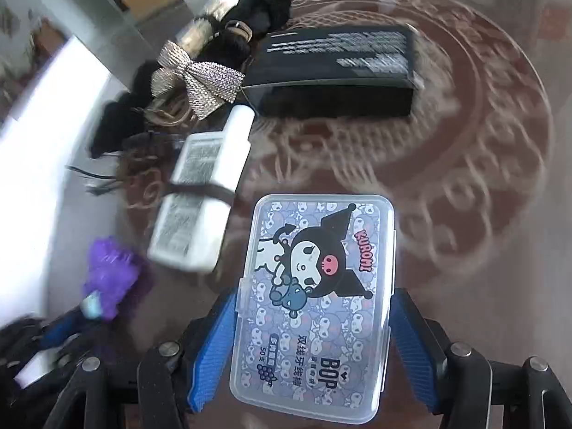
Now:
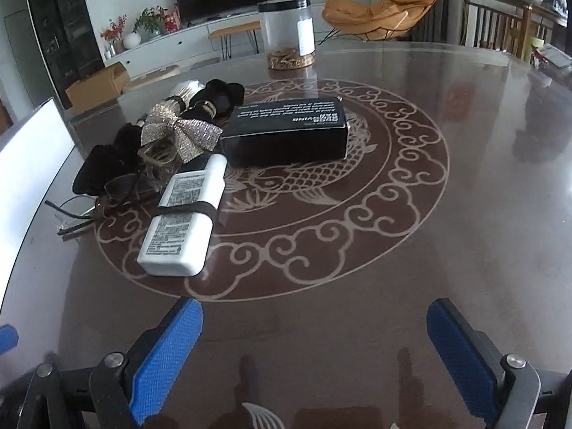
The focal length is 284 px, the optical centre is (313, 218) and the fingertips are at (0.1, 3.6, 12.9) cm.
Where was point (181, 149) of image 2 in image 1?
[194, 103]
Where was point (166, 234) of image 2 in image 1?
[176, 223]
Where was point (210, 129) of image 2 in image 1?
[228, 76]
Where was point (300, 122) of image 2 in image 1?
[349, 67]
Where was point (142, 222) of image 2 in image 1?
[163, 186]
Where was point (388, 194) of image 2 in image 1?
[461, 197]
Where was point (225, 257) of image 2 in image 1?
[243, 250]
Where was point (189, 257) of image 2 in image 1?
[197, 257]
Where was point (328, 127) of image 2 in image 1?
[386, 81]
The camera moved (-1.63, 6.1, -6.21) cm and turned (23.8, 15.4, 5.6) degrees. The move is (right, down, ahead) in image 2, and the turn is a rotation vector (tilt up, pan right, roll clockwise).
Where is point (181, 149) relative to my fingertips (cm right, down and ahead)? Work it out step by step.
Match in image 1: (194, 103)
Lens distortion: large, but it has little effect on this depth
Corrected for the turn = (194, 103) rotated by (-23.8, -15.4, -5.6) degrees = (97, 236)
Disparity in y = 236 - 149 = 87 px
Pixels from centre = 236 - 218 = 18 px
Depth = (focal length * move down - pixels from centre * move ahead) / disparity = (284 * 6.1 - 18 * (-6.21)) / 87 = (1732.4 - (-111.78)) / 87 = 1844.18 / 87 = 21.2 cm
Right of the camera: about -11.0 cm
Down from the camera: about -5.7 cm
Offset = (right, down, depth) - fingertips = (-11.0, -5.7, 21.2) - (0.1, 3.6, 12.9) = (-11.1, -9.3, 8.3) cm
Is that point where the fingertips would close? no
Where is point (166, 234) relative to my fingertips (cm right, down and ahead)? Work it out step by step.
Match in image 1: (176, 223)
Lens distortion: large, but it has little effect on this depth
Corrected for the turn = (176, 223) rotated by (-23.8, -15.4, -5.6) degrees = (45, 389)
Disparity in y = 389 - 234 = 155 px
Pixels from centre = 389 - 218 = 171 px
Depth = (focal length * move down - pixels from centre * move ahead) / disparity = (284 * 6.1 - 171 * (-6.21)) / 155 = (1732.4 - (-1061.91)) / 155 = 2794.31 / 155 = 18.0 cm
Right of the camera: about -10.3 cm
Down from the camera: about 1.1 cm
Offset = (right, down, depth) - fingertips = (-10.3, 1.1, 18.0) - (0.1, 3.6, 12.9) = (-10.4, -2.5, 5.1) cm
Is that point where the fingertips would close? no
